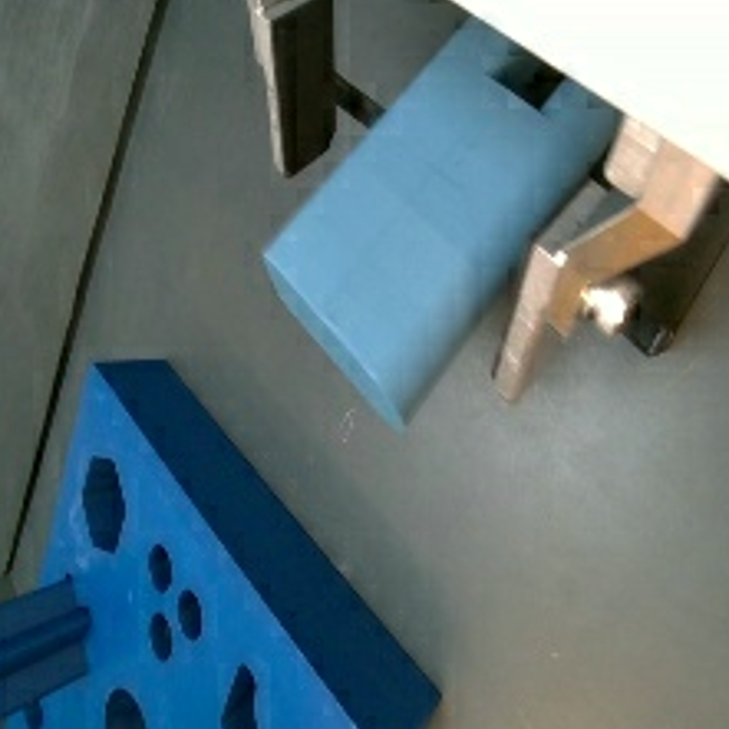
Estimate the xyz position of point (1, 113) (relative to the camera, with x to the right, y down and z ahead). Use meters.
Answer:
(-0.238, -0.124, 0.334)

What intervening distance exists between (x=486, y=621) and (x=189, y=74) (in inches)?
11.49

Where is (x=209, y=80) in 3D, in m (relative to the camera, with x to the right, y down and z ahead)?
(-0.095, -0.130, 0.313)

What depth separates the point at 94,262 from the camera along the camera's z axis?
15.06 inches

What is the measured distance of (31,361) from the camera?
396 mm

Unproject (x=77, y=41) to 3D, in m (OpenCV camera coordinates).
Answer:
(-0.185, -0.157, 0.327)

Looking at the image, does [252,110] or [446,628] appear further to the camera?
[252,110]

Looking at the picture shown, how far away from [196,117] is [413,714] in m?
0.278

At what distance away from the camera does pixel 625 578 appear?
194 millimetres

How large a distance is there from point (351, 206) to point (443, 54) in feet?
0.165

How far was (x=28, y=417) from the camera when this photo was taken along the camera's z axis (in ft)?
1.348

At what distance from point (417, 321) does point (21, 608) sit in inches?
11.09

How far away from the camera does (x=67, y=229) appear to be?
1.203ft

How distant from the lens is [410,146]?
146 mm

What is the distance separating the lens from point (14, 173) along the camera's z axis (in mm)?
348

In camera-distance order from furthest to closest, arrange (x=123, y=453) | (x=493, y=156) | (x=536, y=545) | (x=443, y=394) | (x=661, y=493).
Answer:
(x=123, y=453) > (x=443, y=394) > (x=536, y=545) > (x=661, y=493) > (x=493, y=156)

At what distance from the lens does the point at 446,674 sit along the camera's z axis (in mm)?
235

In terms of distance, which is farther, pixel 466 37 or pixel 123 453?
pixel 123 453

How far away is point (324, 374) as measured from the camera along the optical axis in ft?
0.882

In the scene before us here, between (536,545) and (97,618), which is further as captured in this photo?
(97,618)

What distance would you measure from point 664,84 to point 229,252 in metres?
0.269

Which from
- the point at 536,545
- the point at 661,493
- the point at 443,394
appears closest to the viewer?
the point at 661,493

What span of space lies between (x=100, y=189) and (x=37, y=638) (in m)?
0.220
